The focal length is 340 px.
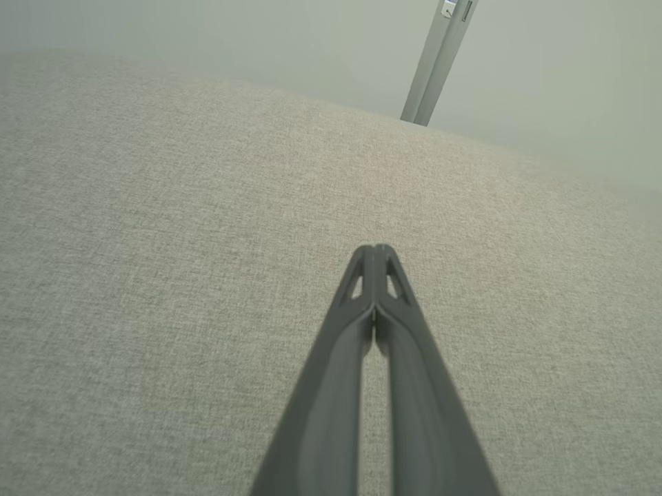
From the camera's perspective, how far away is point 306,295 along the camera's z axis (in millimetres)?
183

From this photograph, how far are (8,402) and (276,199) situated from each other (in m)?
0.159

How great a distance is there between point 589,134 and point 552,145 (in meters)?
0.088

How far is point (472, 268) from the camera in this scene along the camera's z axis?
22.1 centimetres

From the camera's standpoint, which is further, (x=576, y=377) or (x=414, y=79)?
(x=414, y=79)

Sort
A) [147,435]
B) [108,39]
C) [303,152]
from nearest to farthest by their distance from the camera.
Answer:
[147,435] → [303,152] → [108,39]

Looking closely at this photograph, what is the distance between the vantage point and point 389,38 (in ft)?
1.954

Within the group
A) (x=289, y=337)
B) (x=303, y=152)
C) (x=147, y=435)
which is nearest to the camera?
(x=147, y=435)

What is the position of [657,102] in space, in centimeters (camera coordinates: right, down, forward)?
(74.5, -33.5, 66.1)

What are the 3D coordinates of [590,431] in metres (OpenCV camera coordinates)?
(0.135, 0.096, 0.159)

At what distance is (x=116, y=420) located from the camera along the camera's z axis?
133 millimetres

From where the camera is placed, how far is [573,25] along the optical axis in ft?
1.849

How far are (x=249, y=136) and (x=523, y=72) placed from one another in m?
0.640

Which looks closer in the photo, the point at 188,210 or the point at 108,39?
the point at 188,210

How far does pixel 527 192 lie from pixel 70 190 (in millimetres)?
367

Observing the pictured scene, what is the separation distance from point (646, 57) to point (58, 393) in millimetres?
991

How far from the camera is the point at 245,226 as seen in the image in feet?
0.680

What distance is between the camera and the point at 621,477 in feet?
0.482

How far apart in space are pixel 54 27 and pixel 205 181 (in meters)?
0.646

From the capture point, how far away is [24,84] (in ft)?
0.894

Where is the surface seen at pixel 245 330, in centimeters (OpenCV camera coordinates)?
(-4.0, 3.9, 16.4)

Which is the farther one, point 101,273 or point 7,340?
point 101,273

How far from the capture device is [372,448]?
0.141 metres
